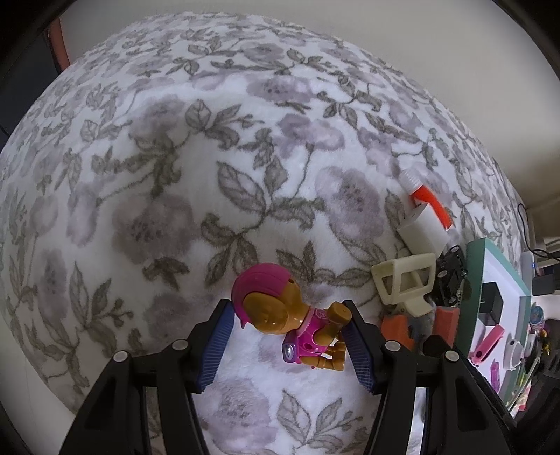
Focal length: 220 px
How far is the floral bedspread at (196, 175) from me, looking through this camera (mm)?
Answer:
153 millimeters
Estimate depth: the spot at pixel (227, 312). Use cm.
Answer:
10.2 centimeters
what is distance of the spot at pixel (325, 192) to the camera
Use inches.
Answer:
6.7 inches
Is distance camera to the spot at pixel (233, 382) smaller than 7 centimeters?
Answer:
no
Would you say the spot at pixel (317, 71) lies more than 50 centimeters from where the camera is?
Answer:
no
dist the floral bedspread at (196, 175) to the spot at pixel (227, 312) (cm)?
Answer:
11.0 centimeters
